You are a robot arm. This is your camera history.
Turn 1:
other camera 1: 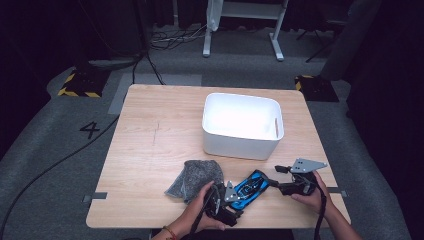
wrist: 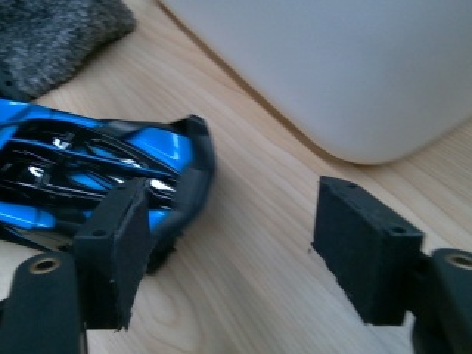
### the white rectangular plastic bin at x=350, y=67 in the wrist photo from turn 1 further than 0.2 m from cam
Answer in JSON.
{"result": false}

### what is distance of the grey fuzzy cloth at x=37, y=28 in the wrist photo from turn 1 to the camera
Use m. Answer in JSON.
{"result_m": 0.205}

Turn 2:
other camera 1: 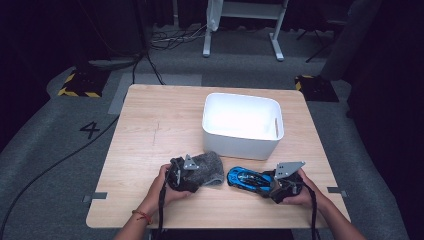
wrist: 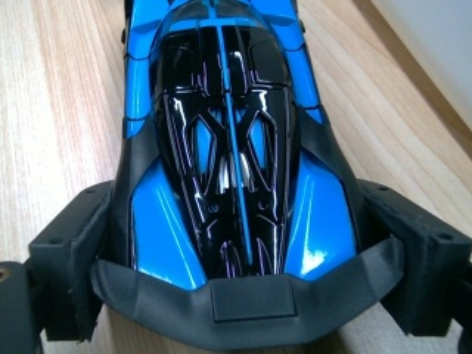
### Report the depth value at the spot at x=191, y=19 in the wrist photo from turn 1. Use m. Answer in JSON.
{"result_m": 0.234}

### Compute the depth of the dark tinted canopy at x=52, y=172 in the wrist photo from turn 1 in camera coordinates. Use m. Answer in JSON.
{"result_m": 0.136}

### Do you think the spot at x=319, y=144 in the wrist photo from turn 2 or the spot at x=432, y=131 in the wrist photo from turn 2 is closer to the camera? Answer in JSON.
{"result": "spot at x=319, y=144 in the wrist photo from turn 2"}

